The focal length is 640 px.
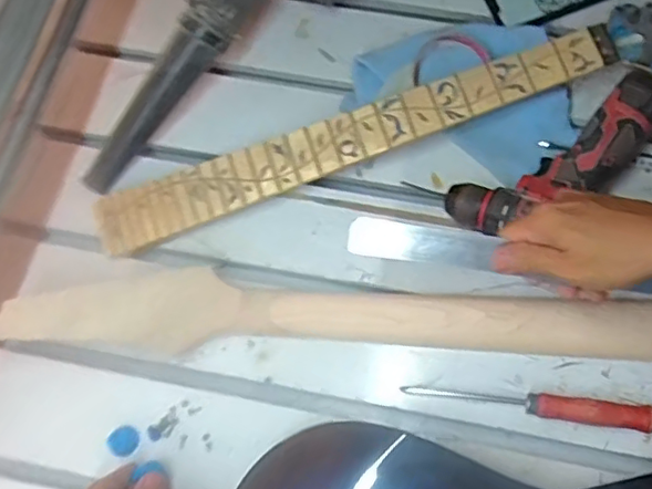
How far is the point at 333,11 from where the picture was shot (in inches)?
27.60

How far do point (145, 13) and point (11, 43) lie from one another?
0.800ft

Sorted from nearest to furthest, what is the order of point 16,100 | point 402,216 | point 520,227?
point 520,227
point 16,100
point 402,216

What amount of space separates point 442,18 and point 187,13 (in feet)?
0.82

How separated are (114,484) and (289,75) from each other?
16.02 inches

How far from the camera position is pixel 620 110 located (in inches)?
21.15

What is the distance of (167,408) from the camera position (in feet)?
1.98

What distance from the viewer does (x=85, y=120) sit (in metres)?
0.74

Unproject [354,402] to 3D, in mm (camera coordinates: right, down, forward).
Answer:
(28, 140, 576)

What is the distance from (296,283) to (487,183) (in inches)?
8.06

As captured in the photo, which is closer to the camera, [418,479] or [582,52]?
[418,479]

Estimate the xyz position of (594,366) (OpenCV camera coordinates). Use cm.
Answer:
(23.5, 10.7, 53.2)

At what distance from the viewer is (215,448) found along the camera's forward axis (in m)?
0.58

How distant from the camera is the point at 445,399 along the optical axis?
0.56 meters

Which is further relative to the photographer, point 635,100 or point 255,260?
point 255,260

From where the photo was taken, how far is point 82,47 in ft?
2.44

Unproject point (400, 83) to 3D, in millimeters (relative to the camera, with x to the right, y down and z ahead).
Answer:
(75, -157, 626)

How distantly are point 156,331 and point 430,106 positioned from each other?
312mm

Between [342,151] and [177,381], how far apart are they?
25.4 cm

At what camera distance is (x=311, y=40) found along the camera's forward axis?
0.69 meters

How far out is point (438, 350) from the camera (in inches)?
22.24

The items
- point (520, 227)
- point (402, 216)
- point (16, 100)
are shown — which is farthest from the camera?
point (402, 216)

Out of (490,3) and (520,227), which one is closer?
(520,227)
